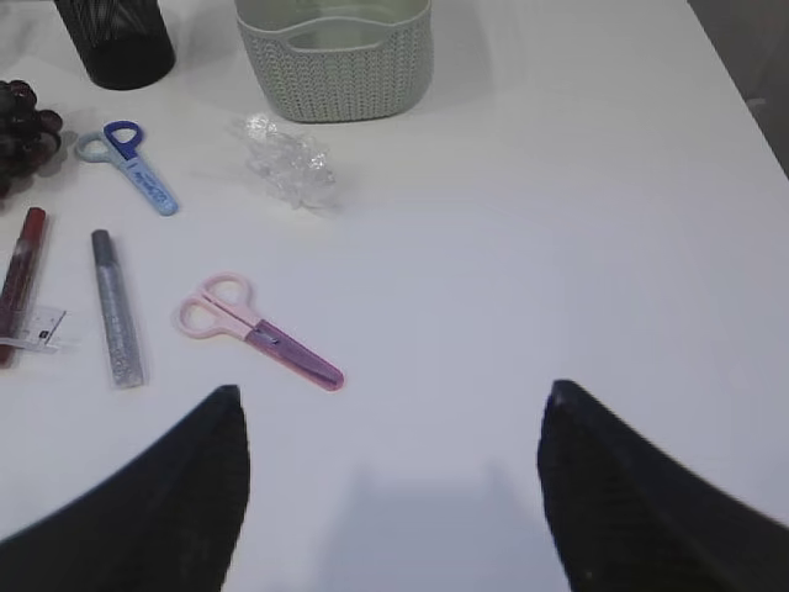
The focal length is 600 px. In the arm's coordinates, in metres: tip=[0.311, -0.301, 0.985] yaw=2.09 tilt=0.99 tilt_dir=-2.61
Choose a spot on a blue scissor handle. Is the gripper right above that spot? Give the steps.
Blue scissor handle: at (127, 147)
Going straight down, the gripper lands at: (393, 558)
Gap right in the picture ≈ -0.208 m
Gap up in the picture ≈ 0.313 m
Picture right, in the arm's axes = (cos(yaw), sin(yaw)) = (cos(2.09), sin(2.09)) = (-0.496, 0.868)
Picture up, in the arm's axes = (-sin(yaw), cos(yaw)) = (-0.868, -0.496)
Move = gap right × picture right + gap up × picture up = -0.208 × (-0.496, 0.868) + 0.313 × (-0.868, -0.496) = (-0.169, -0.336) m
Goal = tip + move = (0.311, -0.301) + (-0.169, -0.336) = (0.142, -0.637) m
Distance to move = √((-0.169)² + (-0.336)²) = 0.376 m
Lined up (within 0.02 m)? 0.376 ≥ 0.02, so no
